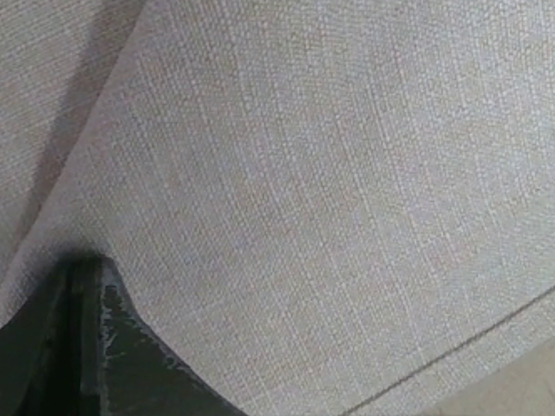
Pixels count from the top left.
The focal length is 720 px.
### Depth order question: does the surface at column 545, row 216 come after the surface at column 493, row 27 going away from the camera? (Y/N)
Y

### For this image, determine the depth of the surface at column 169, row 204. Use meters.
0.146

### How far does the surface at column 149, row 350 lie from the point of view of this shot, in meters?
0.098

